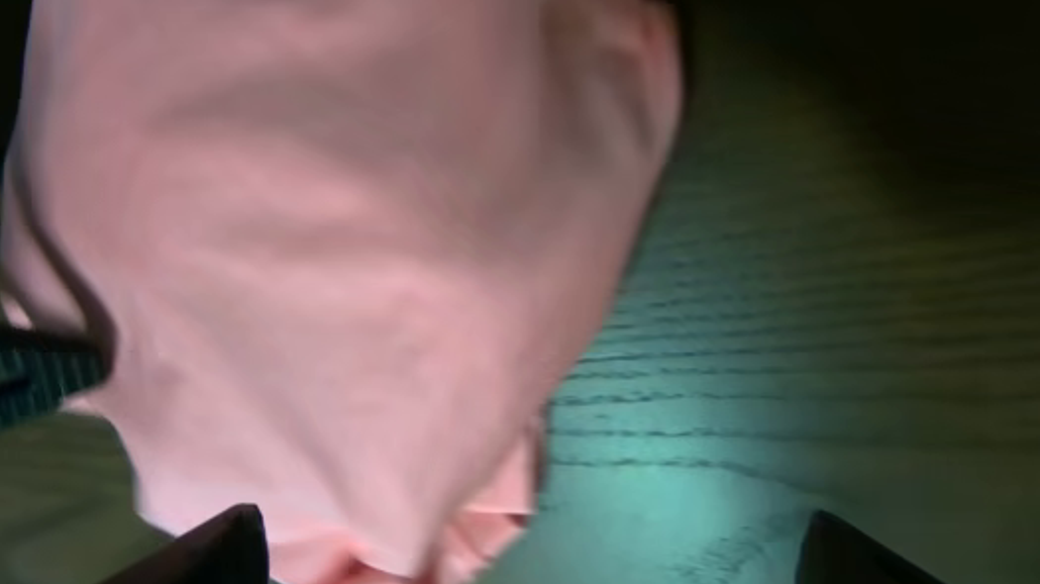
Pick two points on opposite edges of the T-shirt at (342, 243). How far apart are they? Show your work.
True size: about 16.4 cm
Opposite edges: (12, 138), (598, 325)
Size in pixels = sqrt((598 - 12)^2 + (325 - 138)^2) = 615 px
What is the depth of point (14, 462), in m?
0.270
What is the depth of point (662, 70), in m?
0.148
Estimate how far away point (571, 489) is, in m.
0.194
